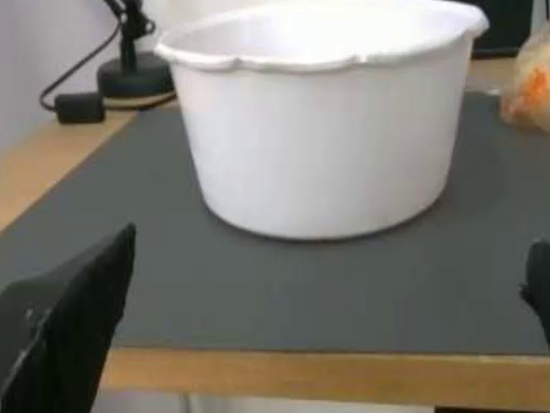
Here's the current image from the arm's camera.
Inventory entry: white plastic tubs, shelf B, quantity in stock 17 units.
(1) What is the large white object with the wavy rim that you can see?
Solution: It is a white tub, like a washing-up bowl.
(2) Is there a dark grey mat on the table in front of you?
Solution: Yes, a dark grey mat covers much of the table.
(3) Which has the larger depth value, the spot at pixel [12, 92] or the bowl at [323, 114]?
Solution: the spot at pixel [12, 92]
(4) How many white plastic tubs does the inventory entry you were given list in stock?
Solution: 17 units
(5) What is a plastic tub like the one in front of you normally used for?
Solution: It is normally used for holding or washing things.
